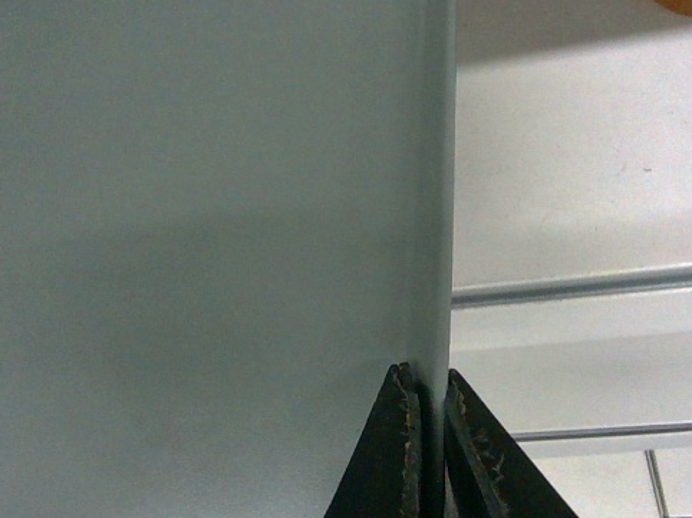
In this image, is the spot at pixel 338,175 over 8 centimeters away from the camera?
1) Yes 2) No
1) Yes
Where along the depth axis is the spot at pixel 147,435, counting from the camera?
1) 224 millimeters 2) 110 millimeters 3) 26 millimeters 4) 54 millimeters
2) 110 millimeters
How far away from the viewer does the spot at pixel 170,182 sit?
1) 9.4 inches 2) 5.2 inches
2) 5.2 inches
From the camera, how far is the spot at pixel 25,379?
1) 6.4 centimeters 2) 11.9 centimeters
2) 11.9 centimeters
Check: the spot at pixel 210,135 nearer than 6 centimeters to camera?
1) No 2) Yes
1) No
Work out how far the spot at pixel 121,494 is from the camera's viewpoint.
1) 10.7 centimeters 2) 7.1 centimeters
1) 10.7 centimeters
